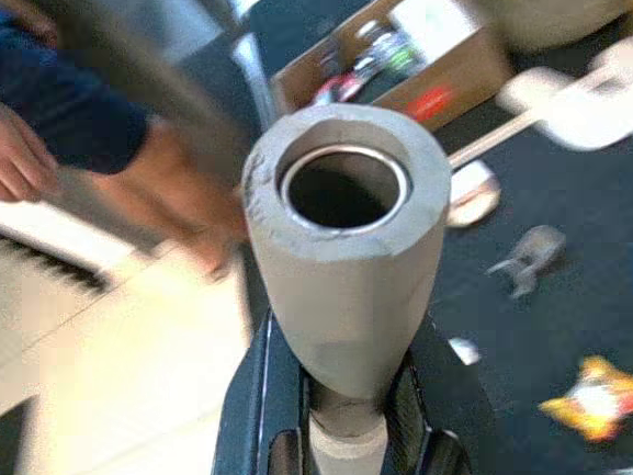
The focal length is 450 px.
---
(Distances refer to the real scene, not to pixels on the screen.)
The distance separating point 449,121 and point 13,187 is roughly 824 mm.
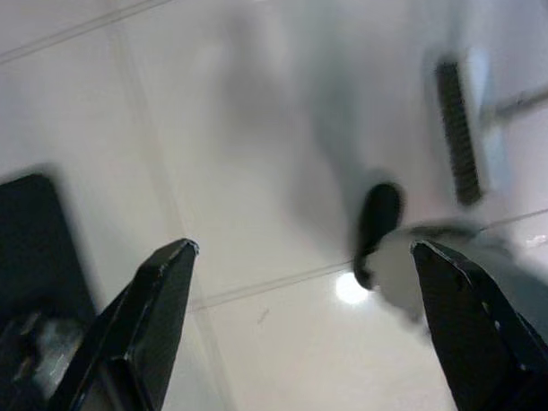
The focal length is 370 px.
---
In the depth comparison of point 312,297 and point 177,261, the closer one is point 177,261.
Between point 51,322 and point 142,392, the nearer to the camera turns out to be point 142,392.
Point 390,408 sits 651 mm from the camera.
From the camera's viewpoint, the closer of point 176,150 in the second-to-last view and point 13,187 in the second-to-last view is point 13,187 in the second-to-last view.
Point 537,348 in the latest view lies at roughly 67 mm from the camera.
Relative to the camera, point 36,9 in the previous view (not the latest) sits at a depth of 884 mm.
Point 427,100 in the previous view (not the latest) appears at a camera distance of 930 mm.
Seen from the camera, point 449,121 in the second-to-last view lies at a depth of 983 mm.
